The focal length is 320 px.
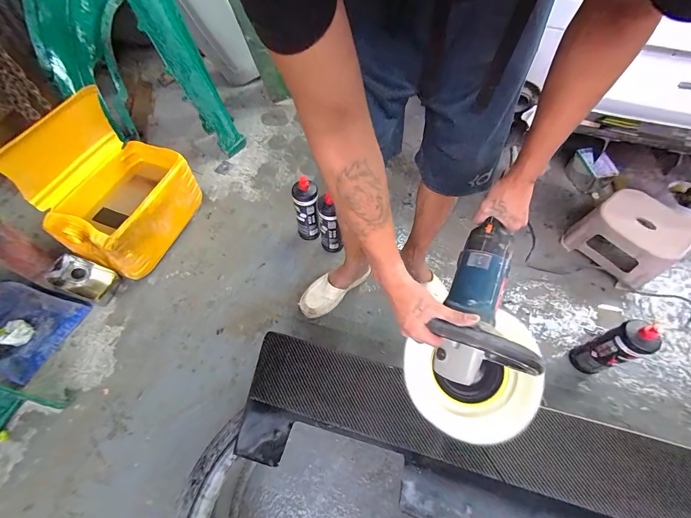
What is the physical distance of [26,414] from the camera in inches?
35.91

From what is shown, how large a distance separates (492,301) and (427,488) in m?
0.364

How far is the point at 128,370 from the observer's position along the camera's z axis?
951mm

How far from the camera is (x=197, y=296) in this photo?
107.0 cm

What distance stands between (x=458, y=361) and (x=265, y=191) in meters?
1.036

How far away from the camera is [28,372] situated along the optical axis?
37.51 inches

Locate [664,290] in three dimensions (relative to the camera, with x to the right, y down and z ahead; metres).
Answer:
(1.094, 0.107, 1.096)

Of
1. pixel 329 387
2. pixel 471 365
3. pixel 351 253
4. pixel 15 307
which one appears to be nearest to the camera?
pixel 471 365

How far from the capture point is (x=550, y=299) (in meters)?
1.070

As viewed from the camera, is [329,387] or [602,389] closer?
[329,387]

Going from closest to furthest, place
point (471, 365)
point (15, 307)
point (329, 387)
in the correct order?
1. point (471, 365)
2. point (329, 387)
3. point (15, 307)

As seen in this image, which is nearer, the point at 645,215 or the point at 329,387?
the point at 329,387

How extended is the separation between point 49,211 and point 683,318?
201.2 centimetres

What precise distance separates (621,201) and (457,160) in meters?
0.805

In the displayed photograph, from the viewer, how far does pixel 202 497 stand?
0.607 m

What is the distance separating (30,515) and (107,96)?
4.419ft

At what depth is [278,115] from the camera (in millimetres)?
1588

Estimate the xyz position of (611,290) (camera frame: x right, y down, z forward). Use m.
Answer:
(0.913, 0.107, 1.097)

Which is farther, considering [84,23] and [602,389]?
[84,23]

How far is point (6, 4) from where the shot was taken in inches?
54.95

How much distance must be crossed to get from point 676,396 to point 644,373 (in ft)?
0.330

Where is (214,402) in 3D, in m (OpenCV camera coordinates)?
(-0.365, 0.399, 0.886)

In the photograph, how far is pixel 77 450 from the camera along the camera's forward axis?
0.854 m
